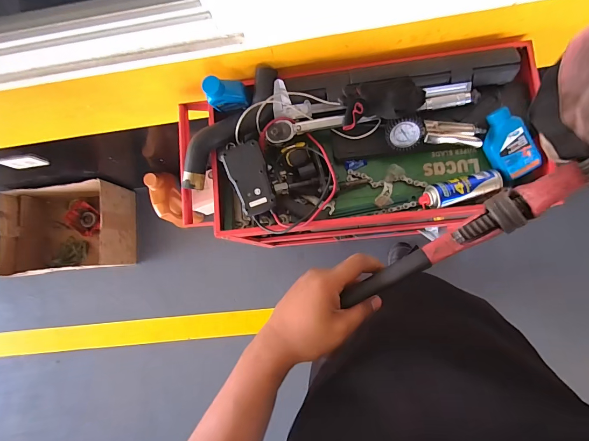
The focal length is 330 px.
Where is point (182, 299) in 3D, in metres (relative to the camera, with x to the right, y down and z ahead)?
(-0.543, 0.382, 1.575)

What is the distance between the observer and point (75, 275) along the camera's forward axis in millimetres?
1371

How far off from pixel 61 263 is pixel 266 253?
36.45 inches

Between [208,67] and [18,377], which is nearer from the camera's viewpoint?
[208,67]

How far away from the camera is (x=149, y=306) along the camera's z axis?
1529 millimetres

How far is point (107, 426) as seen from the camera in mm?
1510

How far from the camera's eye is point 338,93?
0.669m

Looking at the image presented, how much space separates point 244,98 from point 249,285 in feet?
3.691

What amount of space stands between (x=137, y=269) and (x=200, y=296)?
314 millimetres

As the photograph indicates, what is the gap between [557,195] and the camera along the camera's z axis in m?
0.234

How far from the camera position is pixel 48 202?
1457mm

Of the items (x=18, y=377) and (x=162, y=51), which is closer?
(x=162, y=51)

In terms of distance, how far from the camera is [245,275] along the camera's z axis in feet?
5.372

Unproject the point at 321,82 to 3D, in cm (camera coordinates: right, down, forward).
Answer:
(5.5, -28.4, 66.7)

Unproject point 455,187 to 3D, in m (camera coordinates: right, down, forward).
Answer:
(0.318, -0.064, 0.641)

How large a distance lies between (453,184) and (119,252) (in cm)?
129.0

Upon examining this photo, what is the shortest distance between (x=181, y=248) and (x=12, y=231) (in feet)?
2.142

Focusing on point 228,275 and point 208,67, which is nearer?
point 208,67

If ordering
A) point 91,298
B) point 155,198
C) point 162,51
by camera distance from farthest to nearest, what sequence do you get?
point 91,298
point 155,198
point 162,51

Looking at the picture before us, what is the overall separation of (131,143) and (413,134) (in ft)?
4.088

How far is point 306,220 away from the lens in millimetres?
655

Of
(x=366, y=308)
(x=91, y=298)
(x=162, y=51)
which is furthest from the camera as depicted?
(x=91, y=298)

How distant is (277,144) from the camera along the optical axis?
73.2 cm
